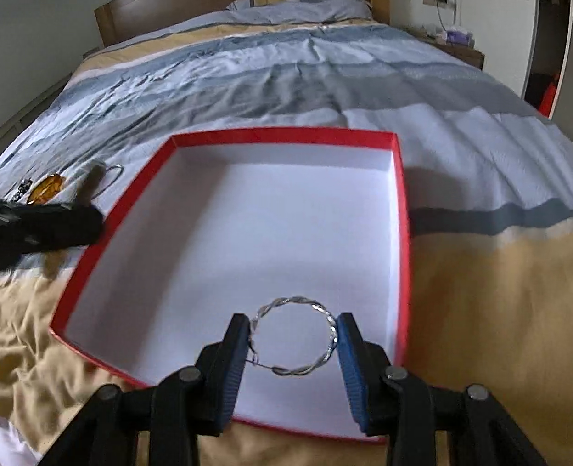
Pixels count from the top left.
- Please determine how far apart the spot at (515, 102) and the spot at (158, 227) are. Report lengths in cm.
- About 54.2 centimetres, straight-line.
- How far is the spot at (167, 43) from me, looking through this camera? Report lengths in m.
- It's about 1.047 metres away.
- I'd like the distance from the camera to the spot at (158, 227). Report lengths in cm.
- Close to 22.2 centimetres.
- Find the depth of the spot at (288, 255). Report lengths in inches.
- Maybe 7.4 inches.
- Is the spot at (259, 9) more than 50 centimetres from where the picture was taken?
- Yes.
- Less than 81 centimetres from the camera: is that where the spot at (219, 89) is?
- Yes.
